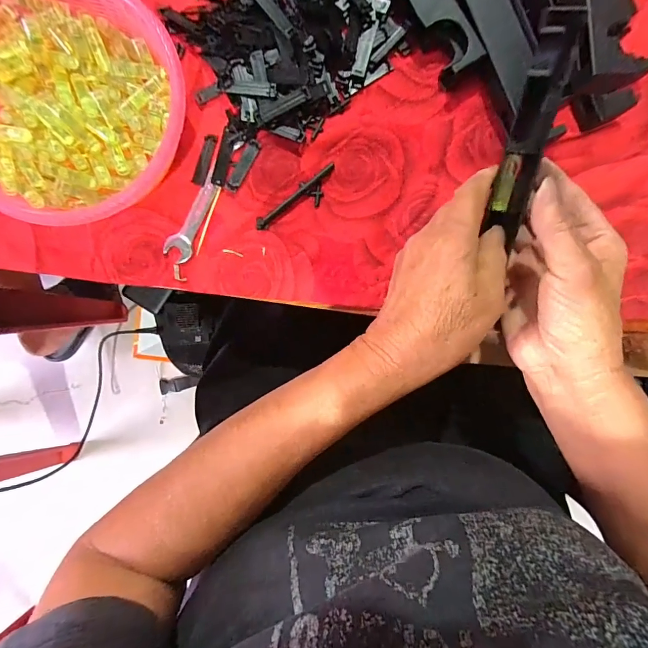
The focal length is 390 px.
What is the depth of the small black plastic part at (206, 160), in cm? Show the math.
Edges: (212, 135), (197, 185)
Physical size ≈ 4.2 cm
Size in the image = √((212 − 197)² + (185 − 135)²) = 52 px
Distance = focal length × physical size / size in the image = 390 × 4.2 / 52 = 31.5 cm
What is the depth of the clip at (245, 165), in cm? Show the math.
Edges: (256, 141), (229, 189)
Physical size ≈ 4.5 cm
Size in the image = √((256 − 229)² + (189 − 141)²) = 55 px
Distance = focal length × physical size / size in the image = 390 × 4.5 / 55 = 31.9 cm
